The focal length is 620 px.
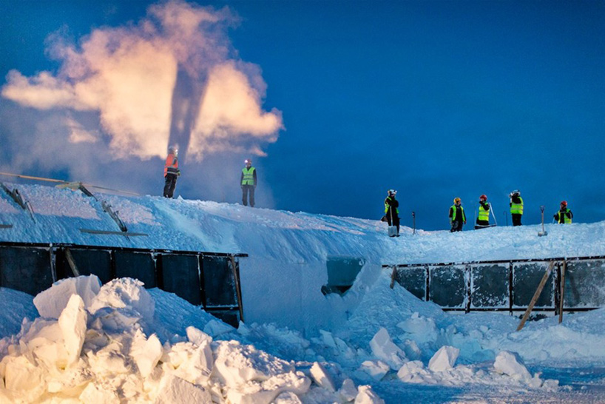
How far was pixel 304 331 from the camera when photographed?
14.0 metres

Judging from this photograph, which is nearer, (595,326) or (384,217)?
(595,326)

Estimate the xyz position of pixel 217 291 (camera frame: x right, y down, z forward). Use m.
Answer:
(-1.74, 1.84, 12.73)

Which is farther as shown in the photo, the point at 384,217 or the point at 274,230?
the point at 384,217

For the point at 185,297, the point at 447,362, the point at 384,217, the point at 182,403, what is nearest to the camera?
the point at 182,403

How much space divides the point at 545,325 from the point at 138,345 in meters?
9.94

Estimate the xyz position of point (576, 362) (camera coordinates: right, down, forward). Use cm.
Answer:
(508, 297, 1152)

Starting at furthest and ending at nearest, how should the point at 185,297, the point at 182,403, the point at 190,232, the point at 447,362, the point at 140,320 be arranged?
the point at 190,232 → the point at 185,297 → the point at 447,362 → the point at 140,320 → the point at 182,403

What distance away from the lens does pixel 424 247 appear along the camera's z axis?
61.2ft

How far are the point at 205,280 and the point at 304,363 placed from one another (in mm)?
4875

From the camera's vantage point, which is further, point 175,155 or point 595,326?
point 175,155

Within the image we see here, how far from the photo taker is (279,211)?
19.7 meters

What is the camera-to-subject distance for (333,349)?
11.6 metres

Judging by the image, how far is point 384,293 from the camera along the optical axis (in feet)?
53.1

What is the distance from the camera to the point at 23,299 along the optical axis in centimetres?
949

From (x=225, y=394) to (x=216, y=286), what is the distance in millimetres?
6187

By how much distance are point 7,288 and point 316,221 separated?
1166 centimetres

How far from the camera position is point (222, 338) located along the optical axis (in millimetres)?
9805

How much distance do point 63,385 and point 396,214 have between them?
15.1m

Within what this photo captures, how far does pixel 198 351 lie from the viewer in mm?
6699

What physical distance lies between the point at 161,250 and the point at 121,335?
194 inches

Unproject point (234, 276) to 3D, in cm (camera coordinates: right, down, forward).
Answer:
(-145, 158, 1316)

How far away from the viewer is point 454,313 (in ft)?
51.2
